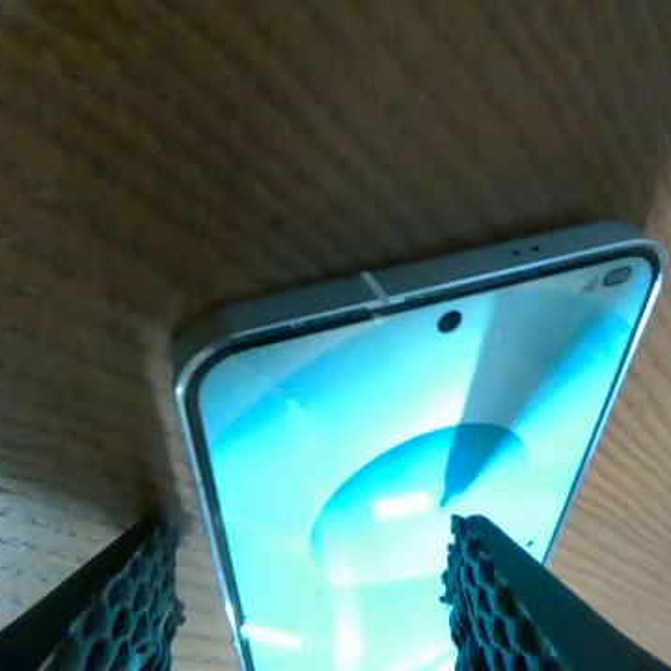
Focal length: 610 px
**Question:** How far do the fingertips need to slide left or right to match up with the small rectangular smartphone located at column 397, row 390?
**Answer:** Maybe 1.4 cm to the right.

